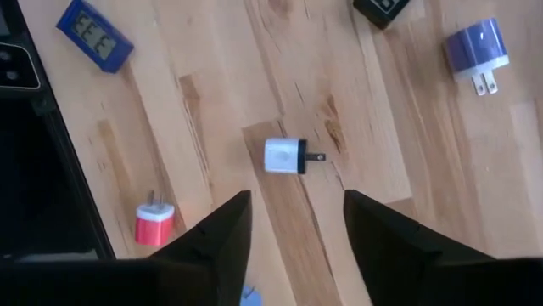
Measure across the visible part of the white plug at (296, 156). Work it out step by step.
Physical span ≈ 5.6 cm
Edges: (264, 156), (326, 156)
Span in pixels = 326 - 264 = 62 px
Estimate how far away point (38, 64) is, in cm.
27.9
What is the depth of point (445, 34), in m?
0.22
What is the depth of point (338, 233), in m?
0.26
